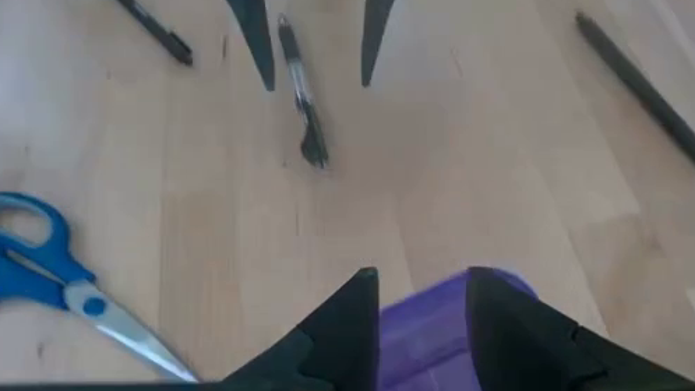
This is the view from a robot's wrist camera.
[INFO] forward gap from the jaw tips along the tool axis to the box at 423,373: 9.1 cm
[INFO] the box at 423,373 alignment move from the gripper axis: 0.9 cm right, 9.7 cm down
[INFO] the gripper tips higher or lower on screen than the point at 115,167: lower
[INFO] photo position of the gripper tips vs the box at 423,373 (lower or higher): higher
